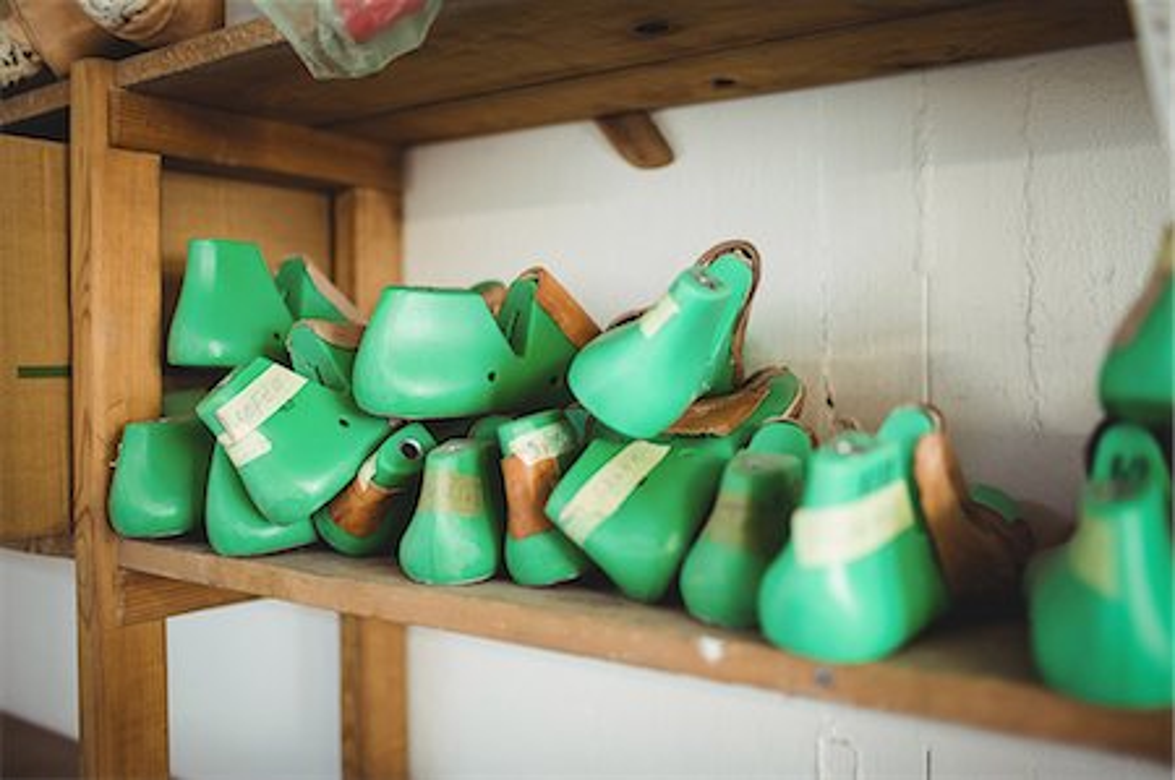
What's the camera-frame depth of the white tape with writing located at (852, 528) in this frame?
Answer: 87.0 cm.
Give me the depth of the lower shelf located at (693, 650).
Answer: 93.1 cm or so.
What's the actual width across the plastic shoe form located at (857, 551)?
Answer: 8.6 cm or so.
